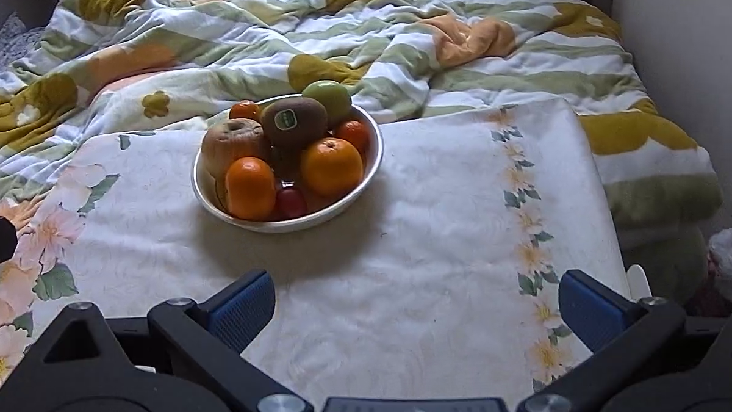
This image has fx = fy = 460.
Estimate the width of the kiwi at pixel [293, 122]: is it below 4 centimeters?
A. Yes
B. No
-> B. No
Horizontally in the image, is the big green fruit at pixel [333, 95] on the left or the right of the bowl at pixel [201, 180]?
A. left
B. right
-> B. right
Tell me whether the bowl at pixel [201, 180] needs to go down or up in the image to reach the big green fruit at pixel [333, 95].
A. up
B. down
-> A. up
